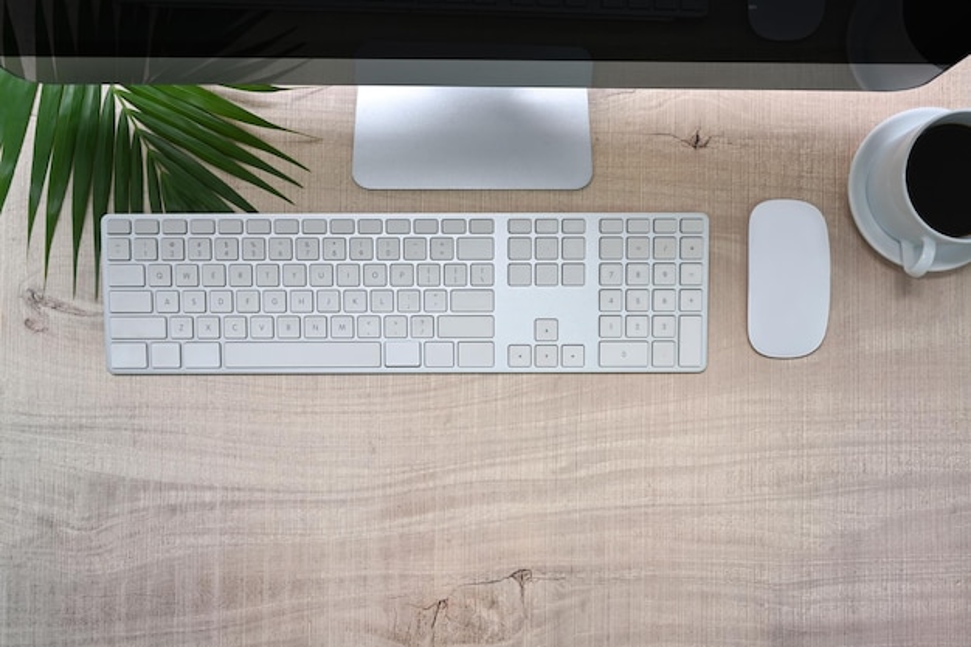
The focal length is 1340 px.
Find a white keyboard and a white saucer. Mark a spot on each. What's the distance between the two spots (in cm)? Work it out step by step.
White keyboard: pixel (408, 292), depth ≈ 96.5 cm
White saucer: pixel (861, 183), depth ≈ 97.2 cm
Difference across the image ≈ 33.6 cm
Depth difference = 97.2 - 96.5 = 0.7 cm
Distance = sqrt(difference across the image^2 + depth difference^2) = sqrt(33.6^2 + 0.7^2) = 33.6 cm
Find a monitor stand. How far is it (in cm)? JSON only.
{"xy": [472, 138], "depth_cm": 96.7}
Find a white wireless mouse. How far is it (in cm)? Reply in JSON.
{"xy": [788, 278], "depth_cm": 96.9}
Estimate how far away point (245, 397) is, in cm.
97.2
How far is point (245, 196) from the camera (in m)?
0.98
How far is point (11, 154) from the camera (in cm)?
95.5
